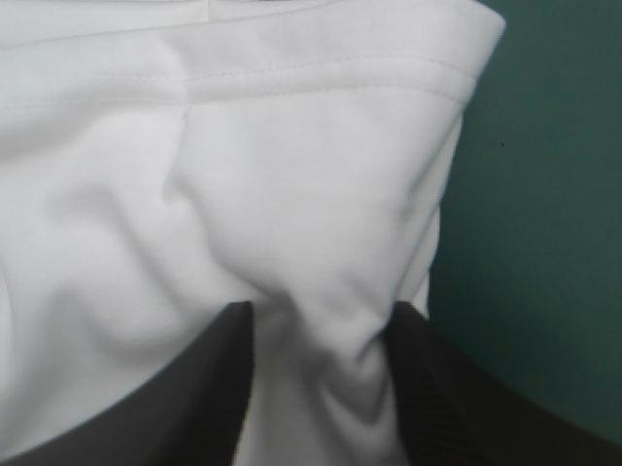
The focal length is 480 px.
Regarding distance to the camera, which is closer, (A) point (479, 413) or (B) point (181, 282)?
(A) point (479, 413)

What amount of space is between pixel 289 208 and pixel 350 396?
0.160ft

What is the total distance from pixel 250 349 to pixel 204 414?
3.8cm

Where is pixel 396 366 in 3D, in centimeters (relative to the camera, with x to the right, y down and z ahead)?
(1.9, 3.5, 10.9)

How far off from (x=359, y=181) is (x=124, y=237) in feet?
0.227

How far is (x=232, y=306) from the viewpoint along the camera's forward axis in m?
0.114

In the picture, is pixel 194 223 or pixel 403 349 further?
pixel 194 223

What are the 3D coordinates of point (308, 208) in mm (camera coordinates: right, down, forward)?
(0, -1, 124)

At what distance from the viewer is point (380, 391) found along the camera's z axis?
117 millimetres

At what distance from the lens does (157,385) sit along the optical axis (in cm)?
8.1

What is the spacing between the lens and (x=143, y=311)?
5.28 inches

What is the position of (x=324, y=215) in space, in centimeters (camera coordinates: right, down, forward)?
(0.4, 0.1, 12.3)

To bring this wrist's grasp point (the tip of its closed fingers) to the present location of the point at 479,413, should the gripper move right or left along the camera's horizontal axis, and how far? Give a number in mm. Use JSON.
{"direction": "right", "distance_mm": 24}

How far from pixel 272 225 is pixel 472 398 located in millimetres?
65

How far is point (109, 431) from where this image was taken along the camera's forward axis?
0.067m

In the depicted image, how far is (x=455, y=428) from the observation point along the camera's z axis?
0.229 feet

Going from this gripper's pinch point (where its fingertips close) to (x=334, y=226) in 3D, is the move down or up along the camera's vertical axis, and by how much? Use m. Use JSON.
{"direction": "up", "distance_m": 0.028}

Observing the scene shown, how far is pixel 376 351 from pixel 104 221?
0.281ft

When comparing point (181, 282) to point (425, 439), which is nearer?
point (425, 439)

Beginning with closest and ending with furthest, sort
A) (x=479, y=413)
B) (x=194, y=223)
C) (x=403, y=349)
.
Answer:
(x=479, y=413) < (x=403, y=349) < (x=194, y=223)

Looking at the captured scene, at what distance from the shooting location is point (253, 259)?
0.124 metres

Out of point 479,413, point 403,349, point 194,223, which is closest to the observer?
point 479,413

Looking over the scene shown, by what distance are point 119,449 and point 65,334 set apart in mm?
89

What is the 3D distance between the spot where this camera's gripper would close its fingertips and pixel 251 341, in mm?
17

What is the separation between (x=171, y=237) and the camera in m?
0.135

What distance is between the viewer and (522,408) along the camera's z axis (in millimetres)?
74

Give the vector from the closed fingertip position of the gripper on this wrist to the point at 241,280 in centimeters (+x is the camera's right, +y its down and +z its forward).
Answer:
(-2.0, -1.3, 0.7)
